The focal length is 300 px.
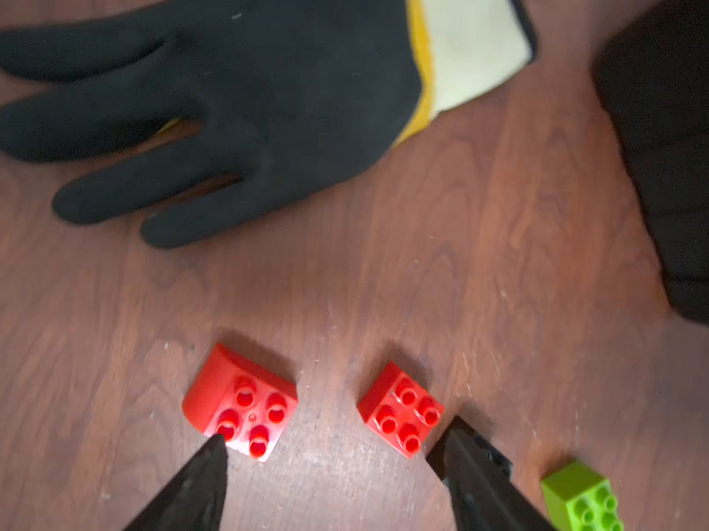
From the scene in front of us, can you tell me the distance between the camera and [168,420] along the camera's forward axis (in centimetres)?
14.4

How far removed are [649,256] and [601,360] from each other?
0.246ft

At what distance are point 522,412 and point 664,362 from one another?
0.12 metres

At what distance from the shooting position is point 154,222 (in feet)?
0.40

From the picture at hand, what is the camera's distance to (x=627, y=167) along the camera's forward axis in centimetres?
20.2

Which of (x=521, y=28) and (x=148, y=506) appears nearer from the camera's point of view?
(x=148, y=506)

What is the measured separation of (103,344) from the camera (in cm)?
13.6

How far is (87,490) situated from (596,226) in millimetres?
322

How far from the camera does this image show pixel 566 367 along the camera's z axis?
20.1 centimetres

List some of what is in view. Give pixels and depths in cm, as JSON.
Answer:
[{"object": "black work glove", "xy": [266, 106], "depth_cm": 13.8}, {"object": "rounded red brick", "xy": [243, 405], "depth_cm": 12.9}, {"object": "square red brick", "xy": [401, 413], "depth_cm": 15.4}]

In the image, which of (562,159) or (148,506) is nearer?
(148,506)

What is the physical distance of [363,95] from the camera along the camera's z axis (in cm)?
14.7

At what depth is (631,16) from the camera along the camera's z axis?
0.674 feet

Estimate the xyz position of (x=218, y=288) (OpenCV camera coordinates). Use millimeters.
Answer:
(-70, 11, 148)

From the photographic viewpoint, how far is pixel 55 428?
0.13 meters

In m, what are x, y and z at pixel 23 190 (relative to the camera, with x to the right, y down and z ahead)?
(-0.149, -0.032, 0.127)

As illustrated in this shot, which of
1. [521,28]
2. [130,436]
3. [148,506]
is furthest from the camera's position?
[521,28]

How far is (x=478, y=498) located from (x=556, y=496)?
16.6 centimetres
